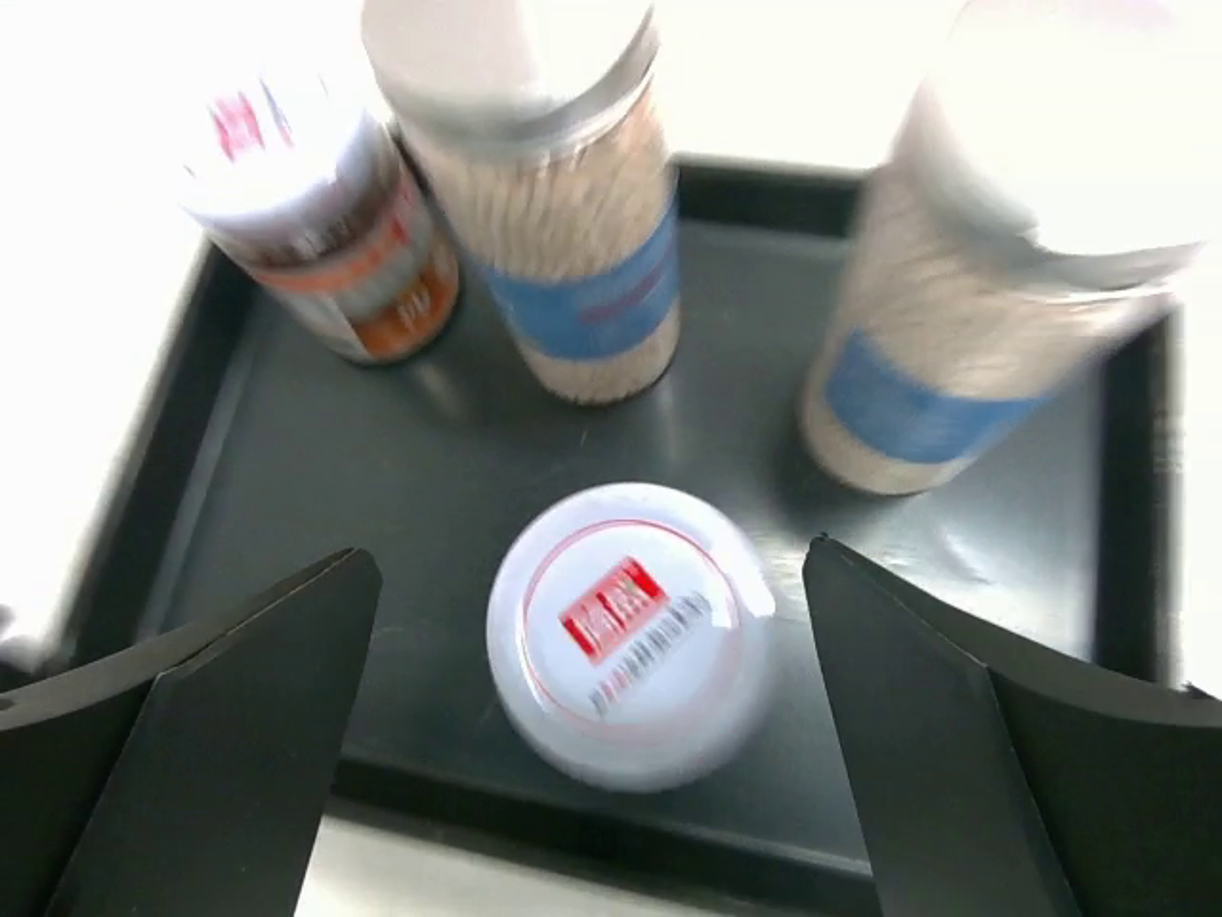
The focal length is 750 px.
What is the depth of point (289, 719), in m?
0.110
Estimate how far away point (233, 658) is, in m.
0.095
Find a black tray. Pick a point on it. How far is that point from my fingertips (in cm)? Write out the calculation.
Where the fingertips would meet: pixel (589, 563), depth ≈ 14.9 cm
Black tray: pixel (281, 457), depth ≈ 27.7 cm
Forward = object depth − fingertip depth = 27.7 − 14.9 = 12.8 cm
Right of the fingertips ≈ -11.8 cm
Down from the fingertips ≈ -2.2 cm
Straight-line distance = √(forward² + right² + down²) = √(12.8² + (-11.8)² + (-2.2)²) = 17.5 cm
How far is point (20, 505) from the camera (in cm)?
28.3
